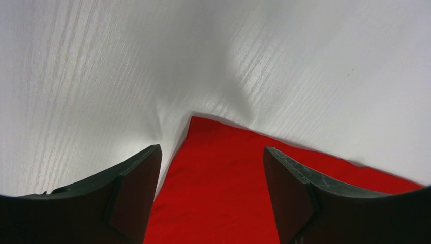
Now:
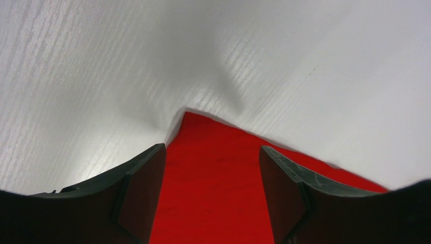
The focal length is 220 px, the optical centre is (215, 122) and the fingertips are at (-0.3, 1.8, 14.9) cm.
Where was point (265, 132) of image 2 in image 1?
[278, 133]
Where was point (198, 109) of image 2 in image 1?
[206, 112]
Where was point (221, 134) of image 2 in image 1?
[234, 138]
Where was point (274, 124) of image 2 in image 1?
[290, 125]
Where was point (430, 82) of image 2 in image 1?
out of view
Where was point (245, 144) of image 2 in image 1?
[259, 146]
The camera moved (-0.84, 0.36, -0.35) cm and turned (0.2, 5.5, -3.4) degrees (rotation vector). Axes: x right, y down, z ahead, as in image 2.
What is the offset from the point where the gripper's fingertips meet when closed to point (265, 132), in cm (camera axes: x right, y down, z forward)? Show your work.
Match in image 1: (278, 133)
Lens distortion: small
With the camera's turn undone = (278, 133) rotated by (-0.2, -5.5, 3.4) degrees = (255, 137)
Parallax in x = 255 − 265 = -10 px
Pixels from centre = 255 − 215 = 40 px
Depth = (focal length × move right − pixels from centre × move ahead) / parallax = (220 × (-0.84) − 40 × (-0.35)) / (-10) = (-184.8 − (-14)) / (-10) = -170.8 / (-10) = 17.1 cm
Right of the camera = (x − centre x) × depth / focal length = (265 − 215) × 17.1 / 220 = 3.9 cm
Down from the camera = (y − centre y) × depth / focal length = (132 − 122) × 17.1 / 220 = 0.8 cm
Offset = (right, down, depth) − fingertips = (3.9, 0.8, 17.1) − (-0.3, 1.8, 14.9) = (4.2, -1.0, 2.2) cm
Would closing now pinch that exact spot? no
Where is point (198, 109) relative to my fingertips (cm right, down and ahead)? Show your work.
Match in image 1: (206, 112)
Lens distortion: small
With the camera's turn undone = (206, 112) rotated by (-0.2, -5.5, 3.4) degrees = (185, 112)
Parallax in x = 185 − 198 = -13 px
Pixels from centre = 185 − 215 = -30 px
Depth = (focal length × move right − pixels from centre × move ahead) / parallax = (220 × (-0.84) − (-30) × (-0.35)) / (-13) = (-184.8 − 10.5) / (-13) = -195.3 / (-13) = 15.0 cm
Right of the camera = (x − centre x) × depth / focal length = (198 − 215) × 15.0 / 220 = -1.2 cm
Down from the camera = (y − centre y) × depth / focal length = (109 − 122) × 15.0 / 220 = -0.9 cm
Offset = (right, down, depth) − fingertips = (-1.2, -0.9, 15.0) − (-0.3, 1.8, 14.9) = (-0.9, -2.7, 0.1) cm
Would closing now pinch that exact spot? no
